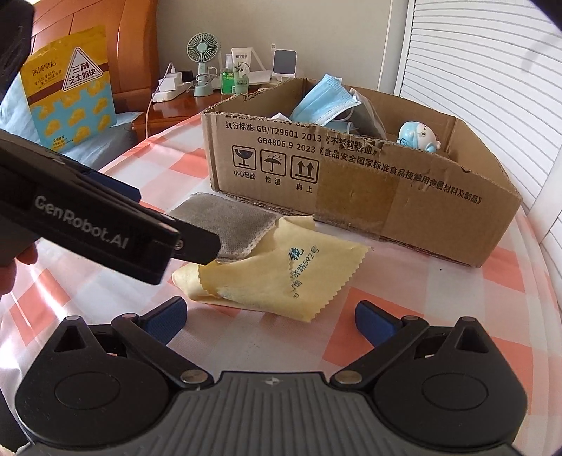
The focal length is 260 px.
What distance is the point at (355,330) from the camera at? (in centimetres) 14.4 cm.
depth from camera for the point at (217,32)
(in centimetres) 70.1 cm.
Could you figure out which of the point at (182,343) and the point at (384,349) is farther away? The point at (182,343).
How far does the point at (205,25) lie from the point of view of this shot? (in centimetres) 67.8 cm.
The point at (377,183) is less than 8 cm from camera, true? No.
